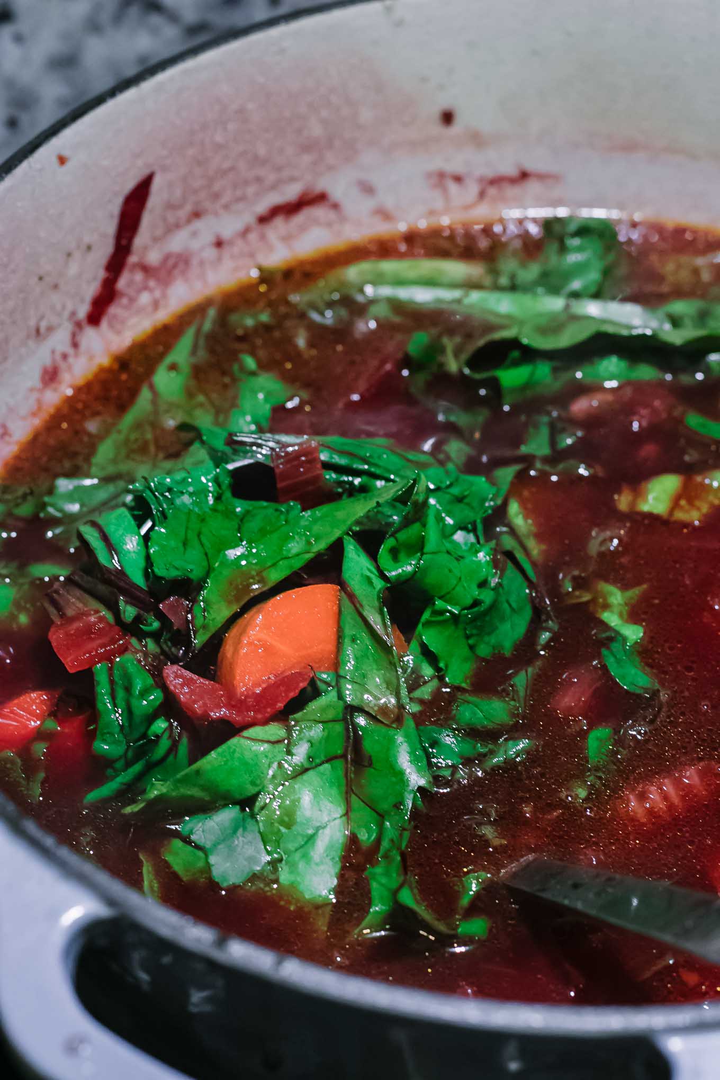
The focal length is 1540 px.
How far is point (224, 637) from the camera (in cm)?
38.2
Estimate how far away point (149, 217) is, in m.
0.47
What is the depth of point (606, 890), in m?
0.35
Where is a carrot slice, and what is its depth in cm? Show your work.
Position in the image: (282, 638)
Opposite edges: (218, 675), (339, 605)
Span in the image = √((339 - 218)² + (675 - 605)²) = 140 px
Physical span ≈ 3.4 cm
Distance = focal length · physical span / span in the image = 1540 · 3.4 / 140 = 37.4 cm
